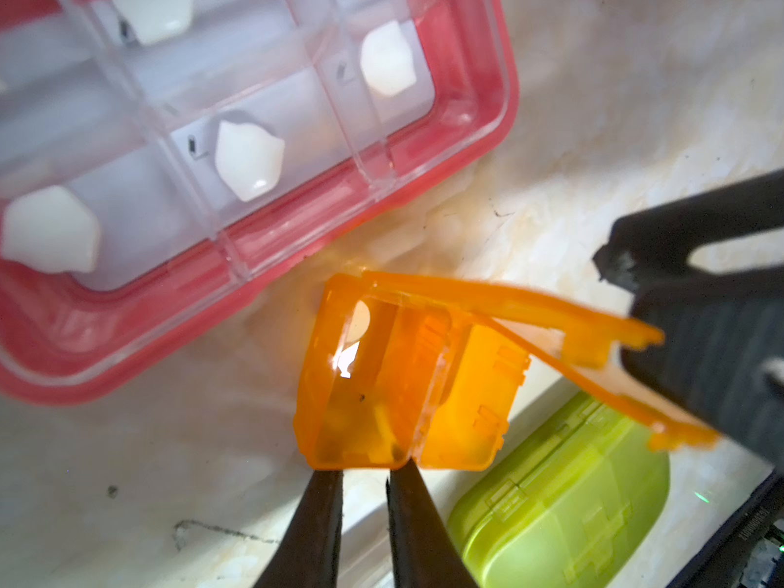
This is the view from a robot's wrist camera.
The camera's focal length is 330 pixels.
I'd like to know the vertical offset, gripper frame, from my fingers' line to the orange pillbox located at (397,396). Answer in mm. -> 24 up
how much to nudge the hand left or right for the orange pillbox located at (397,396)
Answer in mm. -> 10 right
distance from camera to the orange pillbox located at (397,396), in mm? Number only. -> 88
